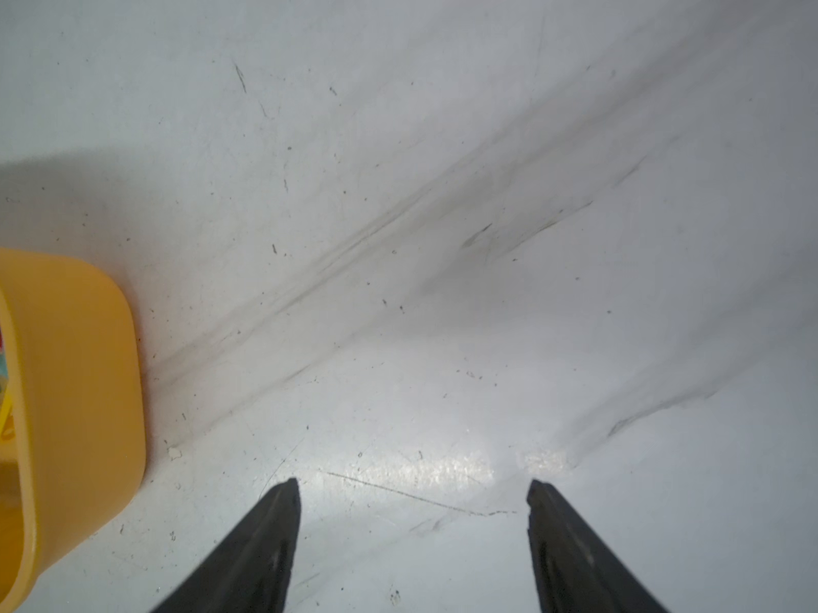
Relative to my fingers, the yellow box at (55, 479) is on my left.
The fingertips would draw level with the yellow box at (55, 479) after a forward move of 36 millimeters.
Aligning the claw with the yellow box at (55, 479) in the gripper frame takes 155 millimeters to the left and 39 millimeters down.
